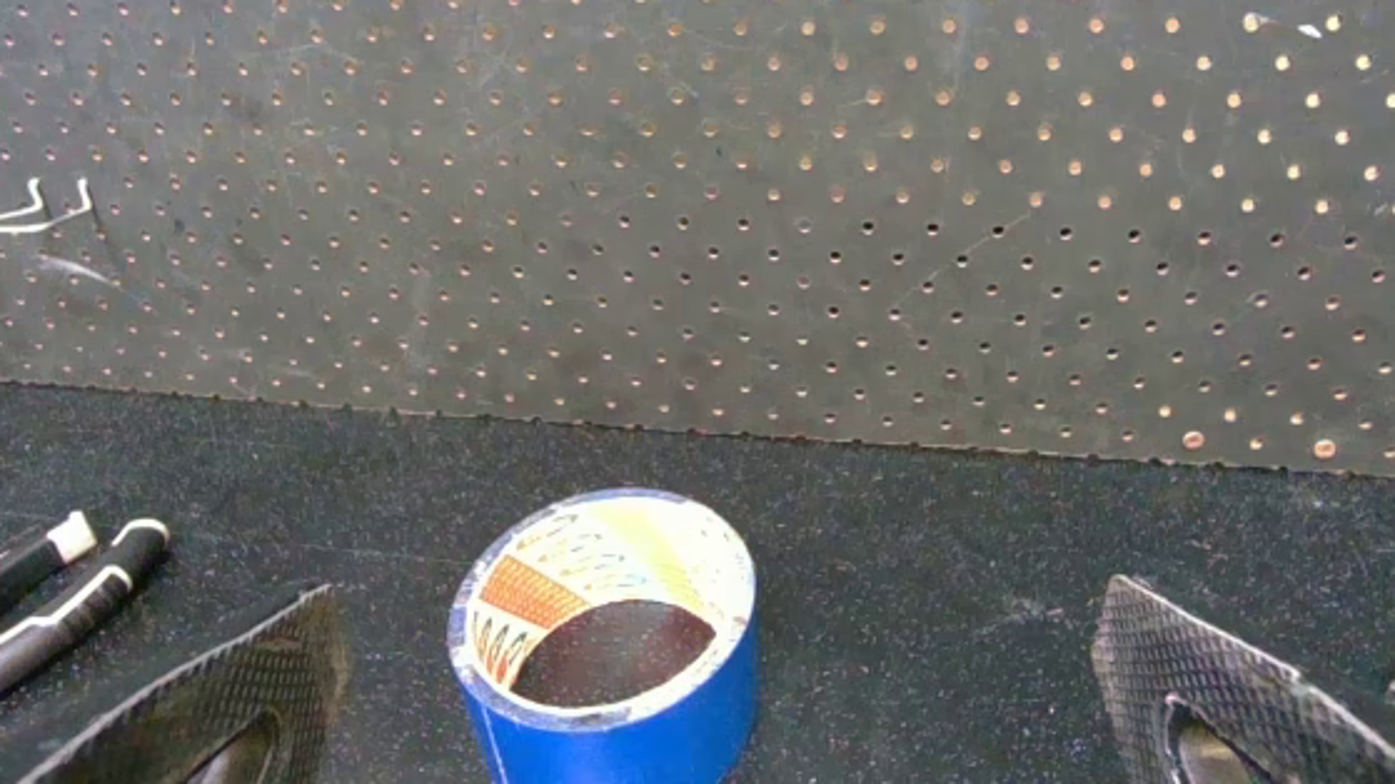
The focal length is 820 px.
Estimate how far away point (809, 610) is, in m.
0.297
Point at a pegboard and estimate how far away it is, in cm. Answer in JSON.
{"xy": [1021, 171], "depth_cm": 31.5}
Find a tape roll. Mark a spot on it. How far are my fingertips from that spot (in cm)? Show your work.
Where the fingertips would meet: at (724, 593), depth ≈ 9.9 cm
Tape roll: at (617, 550), depth ≈ 28.1 cm
Forward = object depth − fingertip depth = 28.1 − 9.9 = 18.2 cm
Right of the fingertips ≈ -3.6 cm
Down from the fingertips ≈ 4.1 cm
Straight-line distance = √(forward² + right² + down²) = √(18.2² + (-3.6)² + 4.1²) = 19.0 cm
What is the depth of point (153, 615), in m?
0.307
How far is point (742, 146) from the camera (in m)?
0.331
